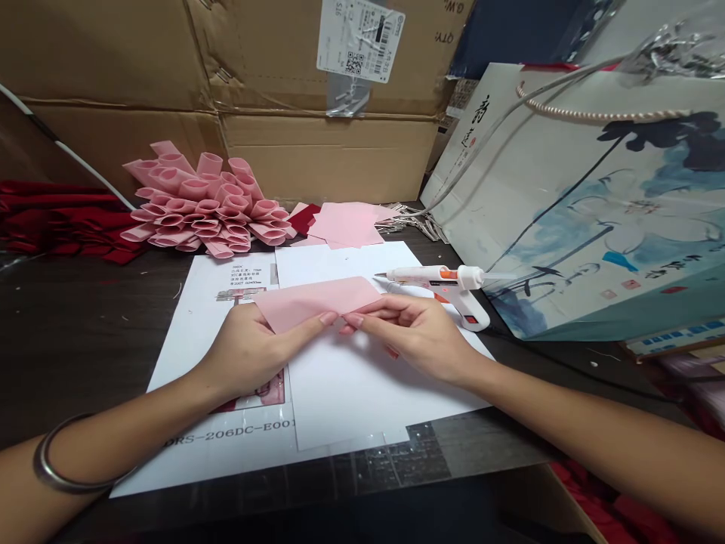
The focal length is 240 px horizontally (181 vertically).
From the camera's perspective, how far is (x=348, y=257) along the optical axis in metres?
0.36

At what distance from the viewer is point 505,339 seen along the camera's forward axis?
0.29 m

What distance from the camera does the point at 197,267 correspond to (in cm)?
30.1

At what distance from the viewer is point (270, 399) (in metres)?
0.20

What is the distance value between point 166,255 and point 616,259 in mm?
483

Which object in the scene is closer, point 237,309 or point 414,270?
point 237,309

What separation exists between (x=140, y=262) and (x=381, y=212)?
0.38m

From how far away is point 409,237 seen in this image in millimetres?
433

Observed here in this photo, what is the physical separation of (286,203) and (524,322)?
406 millimetres

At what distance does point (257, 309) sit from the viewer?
0.585 feet

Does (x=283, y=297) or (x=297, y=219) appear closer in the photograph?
(x=283, y=297)

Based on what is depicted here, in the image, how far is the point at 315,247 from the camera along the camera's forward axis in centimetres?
36.3

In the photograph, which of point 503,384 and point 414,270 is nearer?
point 503,384

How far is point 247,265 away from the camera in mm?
320

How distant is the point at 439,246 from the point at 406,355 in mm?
293

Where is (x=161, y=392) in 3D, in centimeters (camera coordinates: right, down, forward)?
(-13.5, 10.7, 14.8)

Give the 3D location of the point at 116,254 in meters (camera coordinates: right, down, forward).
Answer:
(-0.329, -0.031, 0.290)

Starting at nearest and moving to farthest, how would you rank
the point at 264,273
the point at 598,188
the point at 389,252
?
the point at 598,188, the point at 264,273, the point at 389,252

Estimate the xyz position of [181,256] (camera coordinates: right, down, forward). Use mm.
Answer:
(-252, -29, 312)

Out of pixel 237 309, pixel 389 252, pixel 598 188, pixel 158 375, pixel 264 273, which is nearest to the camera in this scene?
pixel 237 309

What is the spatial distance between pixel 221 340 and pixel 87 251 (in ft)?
1.00

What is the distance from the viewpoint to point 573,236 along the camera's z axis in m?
0.24

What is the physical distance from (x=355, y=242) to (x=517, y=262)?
211 millimetres
